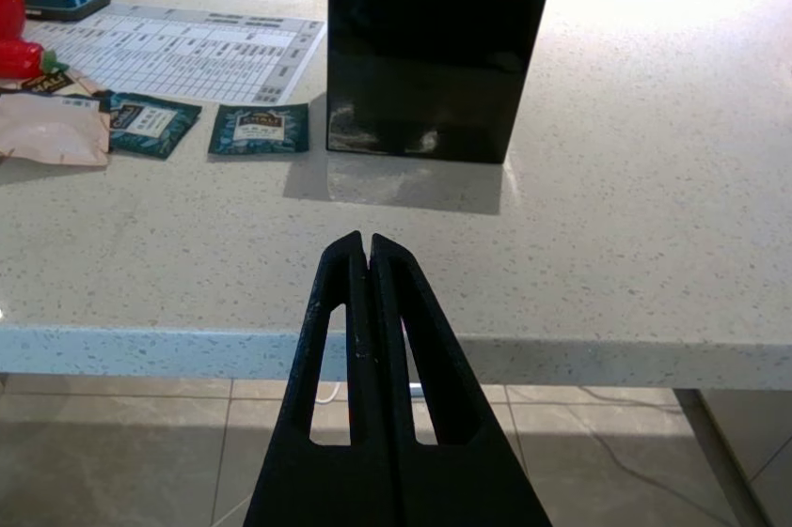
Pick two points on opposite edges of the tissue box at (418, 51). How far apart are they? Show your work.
True size ≈ 13.4 cm
Edge pixels: (328, 51), (532, 53)
Apparent size = √((532 - 328)² + (53 - 51)²) = 204 px
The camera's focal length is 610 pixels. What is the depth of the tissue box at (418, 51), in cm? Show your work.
Distance = focal length · true size / apparent size = 610 · 13.4 / 204 = 40.1 cm
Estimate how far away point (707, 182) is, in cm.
44.4
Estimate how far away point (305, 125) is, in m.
0.496
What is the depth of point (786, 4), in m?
0.720
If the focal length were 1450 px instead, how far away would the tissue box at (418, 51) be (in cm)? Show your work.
Distance = focal length · true size / apparent size = 1450 · 13.4 / 204 = 95.2 cm
